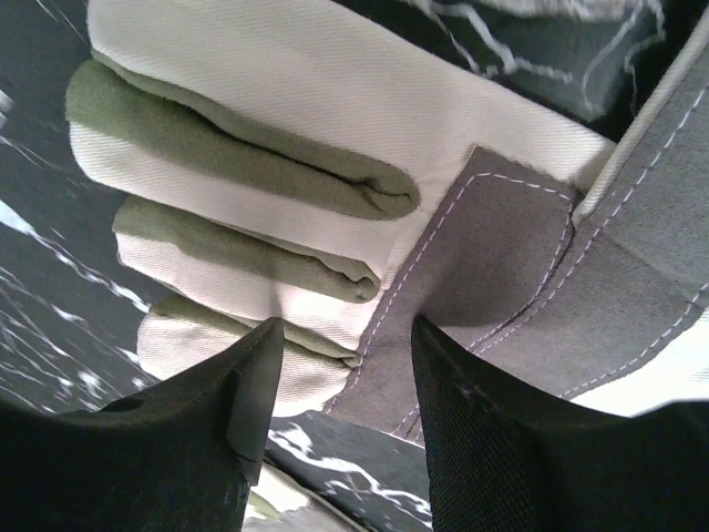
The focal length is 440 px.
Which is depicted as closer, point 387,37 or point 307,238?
point 387,37

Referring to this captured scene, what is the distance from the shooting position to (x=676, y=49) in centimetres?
9.1

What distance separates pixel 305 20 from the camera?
0.311 ft

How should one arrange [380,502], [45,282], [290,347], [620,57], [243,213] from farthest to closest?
[380,502] → [45,282] → [290,347] → [243,213] → [620,57]

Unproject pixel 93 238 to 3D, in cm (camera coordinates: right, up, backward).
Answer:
(-9.6, 1.2, -15.8)

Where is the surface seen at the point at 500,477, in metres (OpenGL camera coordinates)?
(0.021, -0.029, -0.062)

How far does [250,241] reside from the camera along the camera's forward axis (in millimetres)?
128

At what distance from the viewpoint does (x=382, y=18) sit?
0.10 meters

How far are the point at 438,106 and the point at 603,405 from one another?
0.11 metres

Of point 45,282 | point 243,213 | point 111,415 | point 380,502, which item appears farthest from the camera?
point 380,502

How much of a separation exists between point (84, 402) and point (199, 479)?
0.21 m

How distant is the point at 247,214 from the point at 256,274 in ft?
0.07

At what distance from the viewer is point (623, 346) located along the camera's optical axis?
0.412ft

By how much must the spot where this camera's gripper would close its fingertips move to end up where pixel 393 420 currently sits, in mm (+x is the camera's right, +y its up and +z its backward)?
(18, -40, -23)

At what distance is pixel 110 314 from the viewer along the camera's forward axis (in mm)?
183

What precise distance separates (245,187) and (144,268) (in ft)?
0.17

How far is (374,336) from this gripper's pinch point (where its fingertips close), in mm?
10

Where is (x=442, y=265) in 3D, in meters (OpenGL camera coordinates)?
(0.025, 0.002, -0.126)

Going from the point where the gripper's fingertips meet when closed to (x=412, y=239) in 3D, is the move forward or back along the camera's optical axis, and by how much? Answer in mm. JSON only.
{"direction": "back", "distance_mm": 25}

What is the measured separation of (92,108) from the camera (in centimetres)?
10.8

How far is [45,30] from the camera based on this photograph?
0.378 feet

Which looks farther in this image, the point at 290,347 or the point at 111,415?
the point at 290,347

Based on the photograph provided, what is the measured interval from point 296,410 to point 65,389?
146 mm

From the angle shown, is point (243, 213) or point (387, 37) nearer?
point (387, 37)

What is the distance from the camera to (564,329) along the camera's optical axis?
5.02 inches

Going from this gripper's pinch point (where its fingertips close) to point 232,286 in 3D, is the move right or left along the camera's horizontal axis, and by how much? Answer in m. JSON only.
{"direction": "left", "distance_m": 0.036}

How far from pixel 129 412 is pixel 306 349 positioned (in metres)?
0.09
